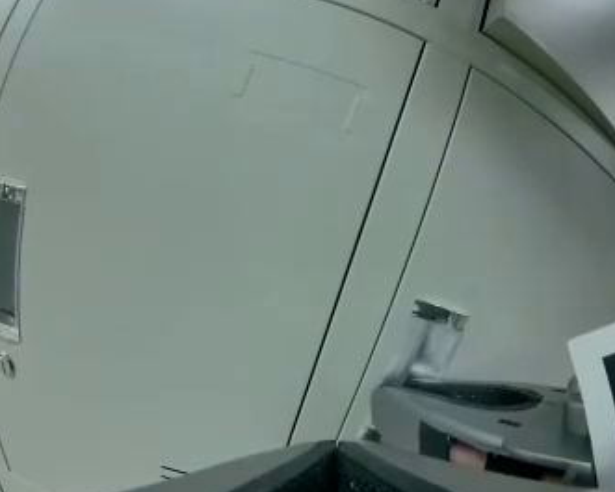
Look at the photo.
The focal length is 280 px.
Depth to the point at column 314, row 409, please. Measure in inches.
~6.1in

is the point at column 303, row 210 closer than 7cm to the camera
no

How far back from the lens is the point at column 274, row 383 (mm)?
~153mm

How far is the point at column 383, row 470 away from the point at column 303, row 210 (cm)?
~12.0cm

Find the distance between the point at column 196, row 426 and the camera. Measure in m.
~0.153m

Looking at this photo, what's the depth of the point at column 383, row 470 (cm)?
~6.4cm

